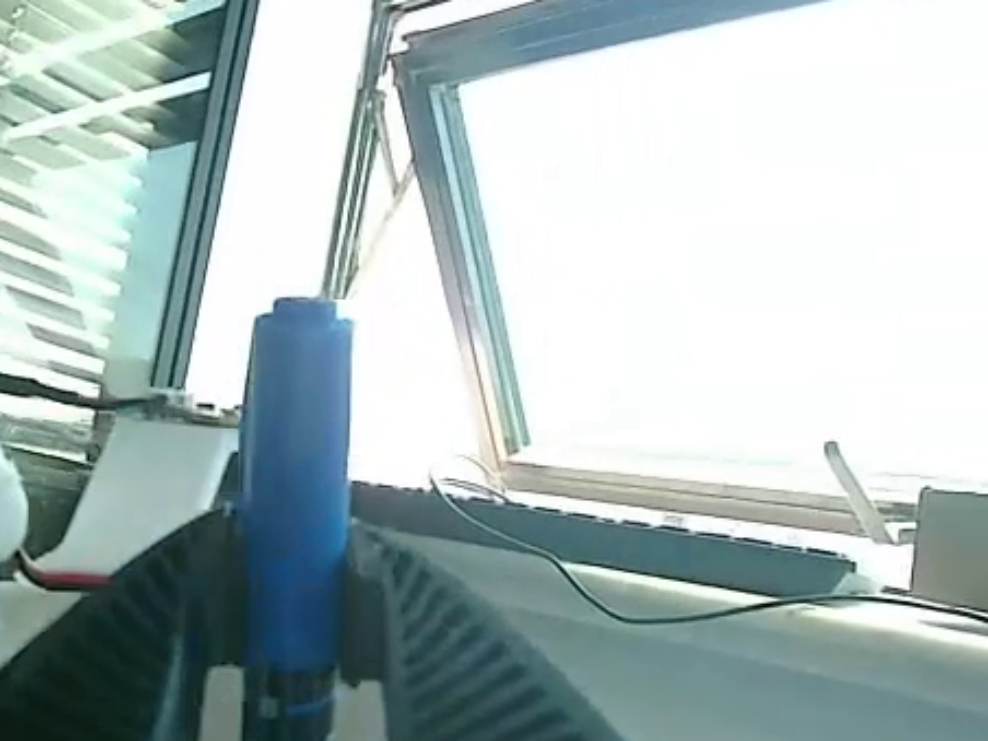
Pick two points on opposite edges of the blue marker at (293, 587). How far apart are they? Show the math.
Physical span ≈ 1.1 cm
Edges: (249, 587), (338, 588)
Span in the image = √((338 - 249)² + (588 - 587)²) = 89 px
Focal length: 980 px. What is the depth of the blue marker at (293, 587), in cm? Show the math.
Depth = focal length × physical span / span in the image = 980 × 1.1 / 89 = 12.1 cm
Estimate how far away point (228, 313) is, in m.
0.82
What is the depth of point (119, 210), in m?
0.83
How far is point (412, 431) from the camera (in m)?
1.03
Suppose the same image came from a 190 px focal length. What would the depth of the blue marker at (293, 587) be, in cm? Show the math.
Depth = focal length × physical span / span in the image = 190 × 1.1 / 89 = 2.3 cm
